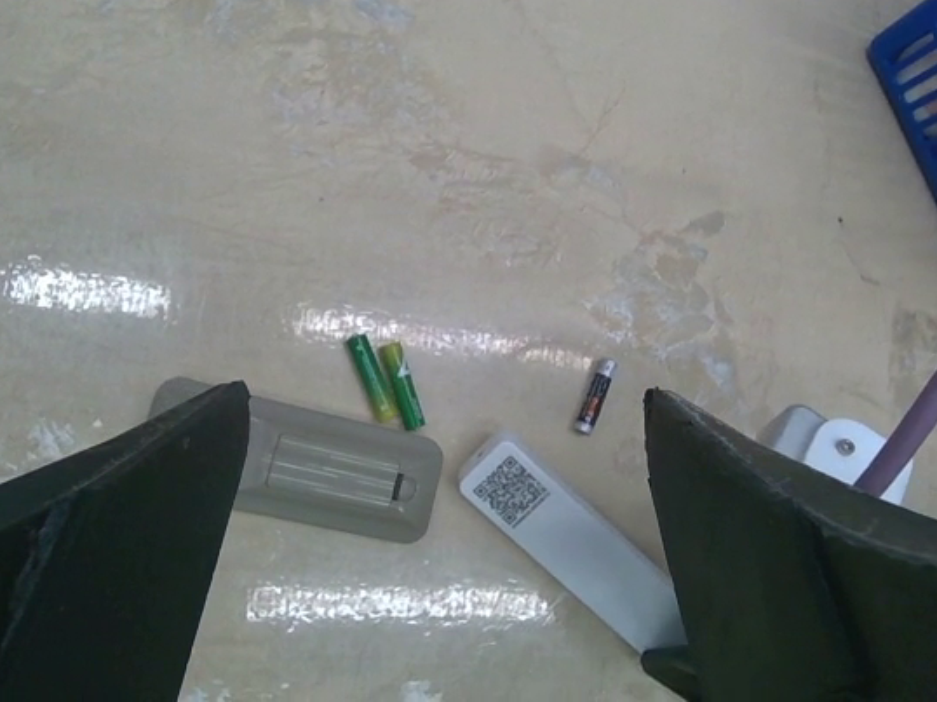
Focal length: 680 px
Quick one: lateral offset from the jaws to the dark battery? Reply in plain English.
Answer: With respect to the gripper tips, the lateral displacement of the dark battery is 7.0 centimeters to the right.
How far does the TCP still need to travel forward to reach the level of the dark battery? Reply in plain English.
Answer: Measured along the approach axis, the fingertips are short of the dark battery by 11.9 centimeters.
